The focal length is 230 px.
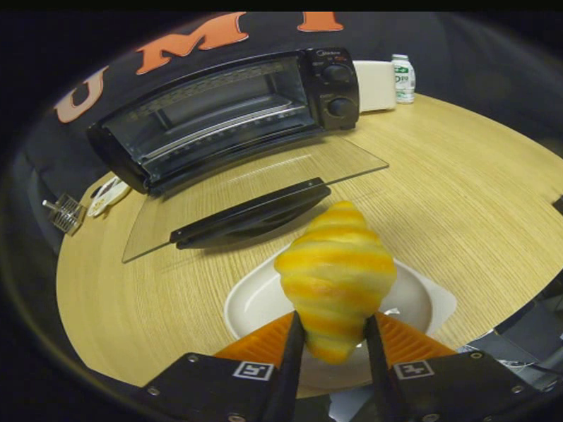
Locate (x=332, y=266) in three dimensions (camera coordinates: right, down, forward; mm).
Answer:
(24, 30, 105)

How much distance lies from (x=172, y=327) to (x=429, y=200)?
0.30 metres

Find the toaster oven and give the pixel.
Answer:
(223, 118)

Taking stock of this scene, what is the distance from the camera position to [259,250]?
22.1 cm

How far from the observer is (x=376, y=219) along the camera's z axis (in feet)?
0.68

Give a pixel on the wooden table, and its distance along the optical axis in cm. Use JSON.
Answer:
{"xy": [477, 193], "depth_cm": 19.2}

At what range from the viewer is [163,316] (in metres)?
0.20

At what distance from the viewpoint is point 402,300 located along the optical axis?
0.14 meters

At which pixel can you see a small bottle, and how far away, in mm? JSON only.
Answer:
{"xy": [402, 78], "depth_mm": 410}

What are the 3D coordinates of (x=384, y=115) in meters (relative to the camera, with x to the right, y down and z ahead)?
(0.190, -0.227, 0.393)

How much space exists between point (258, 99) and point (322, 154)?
27.7 centimetres

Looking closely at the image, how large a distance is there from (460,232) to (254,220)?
193 mm

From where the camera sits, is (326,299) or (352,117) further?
(352,117)

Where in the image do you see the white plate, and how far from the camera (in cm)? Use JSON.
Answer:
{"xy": [424, 302], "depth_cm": 13.1}

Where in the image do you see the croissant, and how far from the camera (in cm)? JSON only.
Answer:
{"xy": [335, 274], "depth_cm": 10.4}

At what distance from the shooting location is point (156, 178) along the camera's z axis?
345 mm

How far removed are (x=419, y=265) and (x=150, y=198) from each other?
0.42 metres

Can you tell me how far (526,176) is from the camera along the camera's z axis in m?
0.18

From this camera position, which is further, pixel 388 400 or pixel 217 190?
pixel 217 190

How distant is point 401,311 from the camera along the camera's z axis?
5.33 inches

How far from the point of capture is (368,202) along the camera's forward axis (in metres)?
0.23

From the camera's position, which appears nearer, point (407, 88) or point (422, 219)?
point (422, 219)
